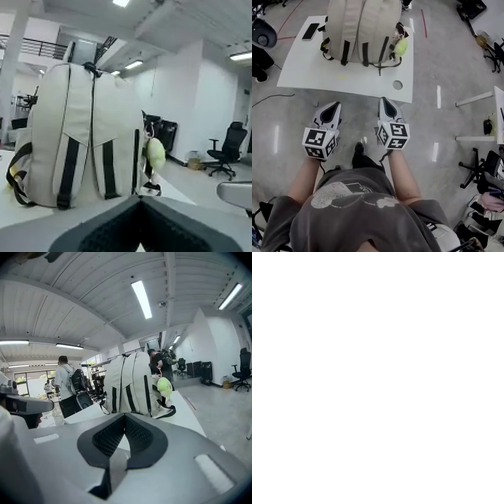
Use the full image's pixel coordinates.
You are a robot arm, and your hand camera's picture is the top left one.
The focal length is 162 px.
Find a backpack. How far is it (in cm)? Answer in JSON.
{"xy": [77, 134], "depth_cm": 37.3}
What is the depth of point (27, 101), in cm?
510.5
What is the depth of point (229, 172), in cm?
318.9
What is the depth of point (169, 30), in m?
3.284
